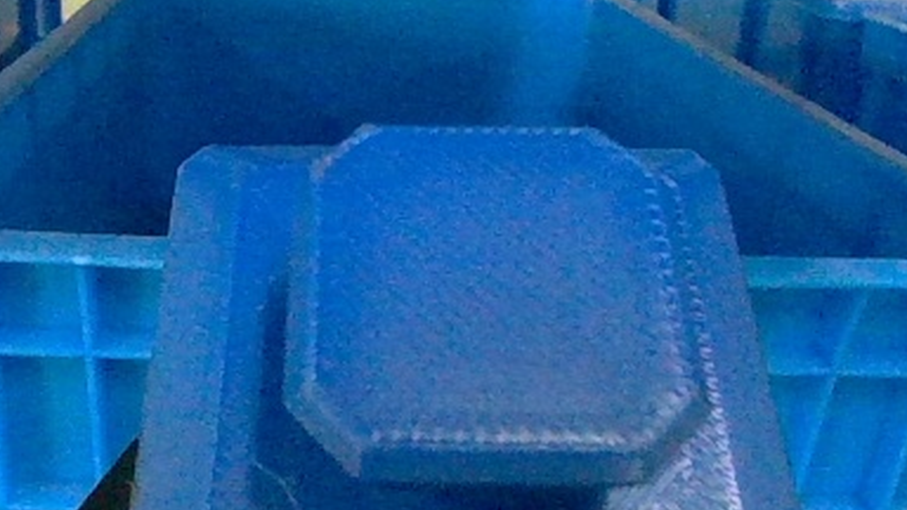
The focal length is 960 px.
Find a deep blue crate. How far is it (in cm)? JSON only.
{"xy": [461, 412], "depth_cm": 5.6}
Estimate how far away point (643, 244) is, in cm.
6.6
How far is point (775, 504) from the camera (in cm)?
6.2
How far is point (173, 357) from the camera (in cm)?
6.6
